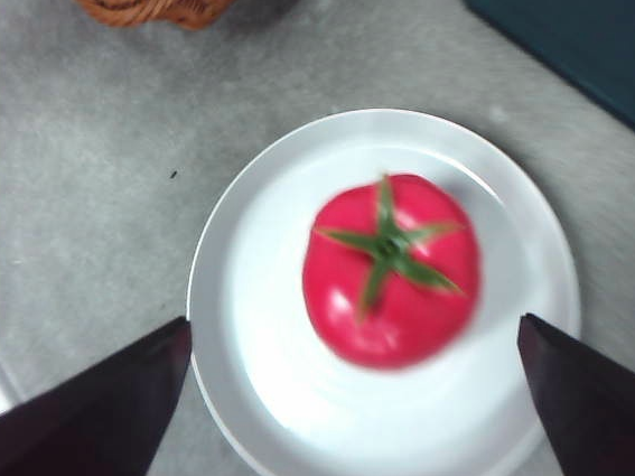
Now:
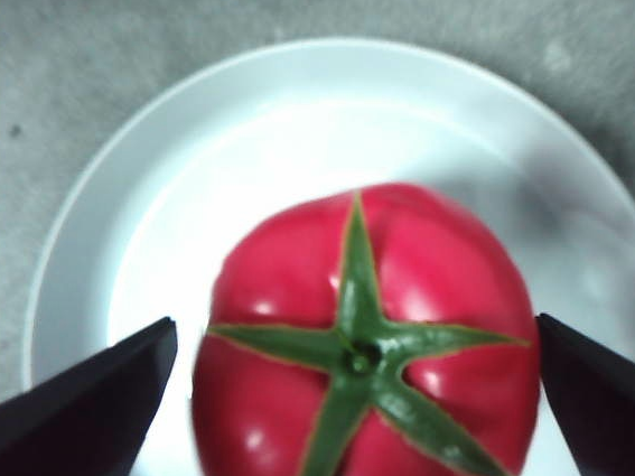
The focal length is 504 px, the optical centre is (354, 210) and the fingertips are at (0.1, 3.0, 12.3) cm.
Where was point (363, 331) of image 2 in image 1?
[389, 236]
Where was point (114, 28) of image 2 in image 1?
[236, 111]
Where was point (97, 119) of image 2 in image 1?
[225, 164]
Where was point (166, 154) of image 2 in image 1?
[270, 180]
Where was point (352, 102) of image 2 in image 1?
[378, 144]
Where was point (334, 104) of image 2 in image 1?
[368, 146]
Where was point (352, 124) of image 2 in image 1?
[379, 157]
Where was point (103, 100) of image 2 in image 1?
[229, 153]
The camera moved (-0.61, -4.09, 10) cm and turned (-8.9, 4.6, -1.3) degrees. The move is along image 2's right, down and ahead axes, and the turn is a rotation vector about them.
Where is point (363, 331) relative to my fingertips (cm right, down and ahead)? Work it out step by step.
Same point in image 1: (389, 236)
Lens distortion: small
Without the rotation = (389, 236) rotated by (8.9, -4.6, 1.3) degrees = (349, 158)
Disparity in y = 158 − 331 = -173 px
Pixels from centre = 158 − 210 = -52 px
Depth = (focal length × move down − pixels from centre × move ahead) / disparity = (504 × (-4.09) − (-52) × 10) / (-173) = (-2061.36 − (-520)) / (-173) = -1541.36 / (-173) = 8.9 cm
Right of the camera = (x − centre x) × depth / focal length = (363 − 354) × 8.9 / 504 = 0.2 cm
Down from the camera = (y − centre y) × depth / focal length = (331 − 210) × 8.9 / 504 = 2.1 cm
Offset = (right, down, depth) − fingertips = (0.2, 2.1, 8.9) − (0.1, 3.0, 12.3) = (0.1, -0.9, -3.4) cm
Between the fingers? no
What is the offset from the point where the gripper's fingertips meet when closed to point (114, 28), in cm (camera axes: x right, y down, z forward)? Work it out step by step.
Same point in image 1: (236, 111)
Lens distortion: small
Without the rotation = (236, 111) rotated by (8.9, -4.6, 1.3) degrees = (189, 20)
Disparity in x = 189 − 114 = 75 px
Pixels from centre = 189 − 354 = -165 px
Depth = (focal length × move right − pixels from centre × move ahead) / disparity = (504 × (-0.61) − (-165) × 10) / 75 = (-307.44 − (-1650)) / 75 = 1342.56 / 75 = 17.9 cm
Right of the camera = (x − centre x) × depth / focal length = (114 − 354) × 17.9 / 504 = -8.5 cm
Down from the camera = (y − centre y) × depth / focal length = (28 − 210) × 17.9 / 504 = -6.5 cm
Offset = (right, down, depth) − fingertips = (-8.5, -6.5, 17.9) − (0.1, 3.0, 12.3) = (-8.6, -9.5, 5.6) cm
Between the fingers? no
